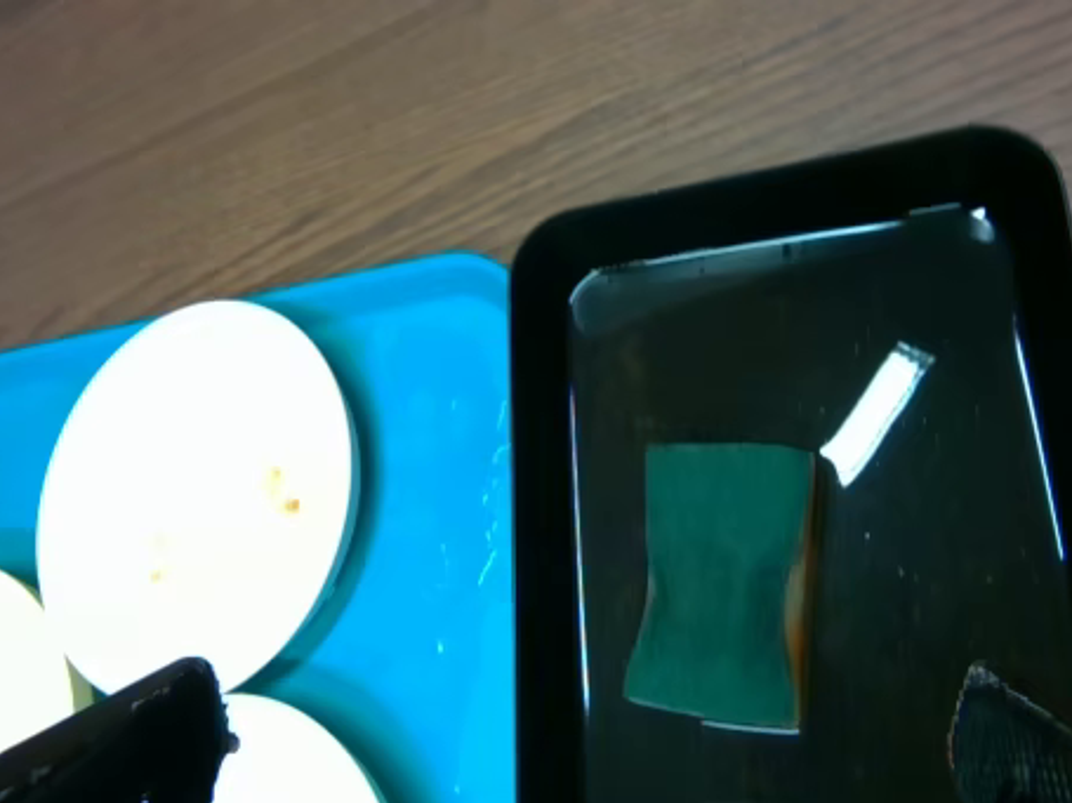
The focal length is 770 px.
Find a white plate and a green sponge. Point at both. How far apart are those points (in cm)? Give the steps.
White plate: at (201, 472), depth ≈ 37.1 cm
Green sponge: at (719, 658), depth ≈ 24.9 cm
Gap across the image ≈ 23.7 cm
Depth gap = 37.1 - 24.9 = 12.2 cm
Distance = √(gap across the image² + depth gap²) = √(23.7² + 12.2²) = 26.7 cm
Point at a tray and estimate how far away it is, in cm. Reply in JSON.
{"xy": [394, 667], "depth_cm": 31.8}
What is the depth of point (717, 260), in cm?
30.5
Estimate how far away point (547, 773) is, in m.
0.265
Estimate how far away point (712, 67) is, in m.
0.329
